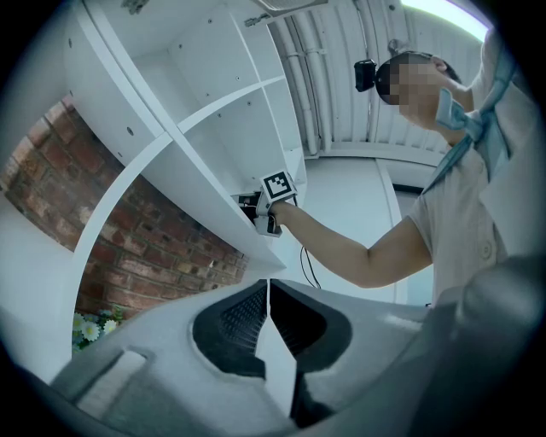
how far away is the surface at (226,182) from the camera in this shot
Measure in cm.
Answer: 54.1 centimeters.
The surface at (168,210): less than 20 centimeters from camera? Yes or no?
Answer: No.
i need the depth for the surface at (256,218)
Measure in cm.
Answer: 32.7 centimeters.
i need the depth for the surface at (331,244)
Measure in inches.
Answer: 10.5 inches.
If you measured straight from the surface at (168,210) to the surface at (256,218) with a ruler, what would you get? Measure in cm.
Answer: 32.2 centimeters.
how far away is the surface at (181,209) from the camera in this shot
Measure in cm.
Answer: 42.4 centimeters.
